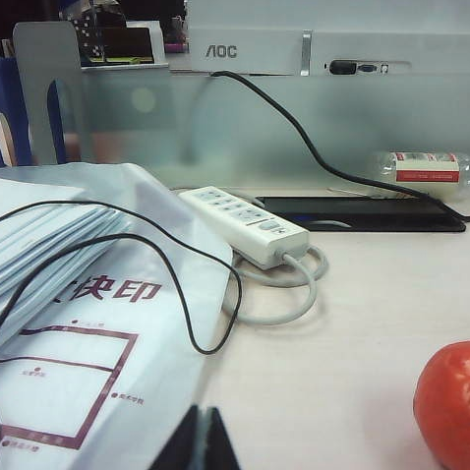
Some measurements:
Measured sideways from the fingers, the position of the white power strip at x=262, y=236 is 2 cm to the right.
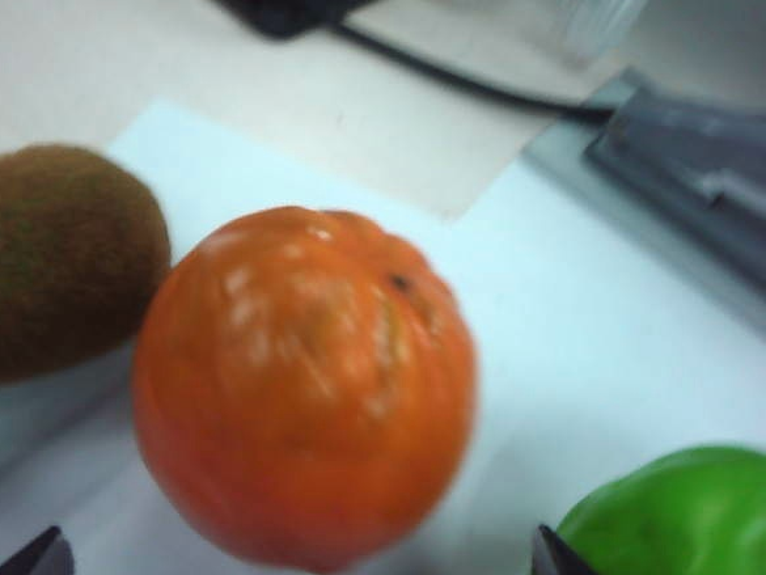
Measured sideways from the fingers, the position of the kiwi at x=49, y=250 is 6 cm to the left.
